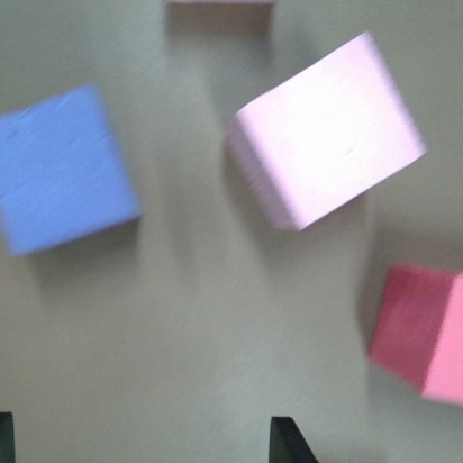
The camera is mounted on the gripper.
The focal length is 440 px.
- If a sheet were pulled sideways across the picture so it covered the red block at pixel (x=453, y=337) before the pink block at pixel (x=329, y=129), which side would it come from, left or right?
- Right.
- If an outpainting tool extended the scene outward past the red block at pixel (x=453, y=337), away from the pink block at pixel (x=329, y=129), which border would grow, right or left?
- Right.
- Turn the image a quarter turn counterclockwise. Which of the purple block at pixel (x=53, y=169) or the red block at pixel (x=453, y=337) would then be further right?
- The red block.
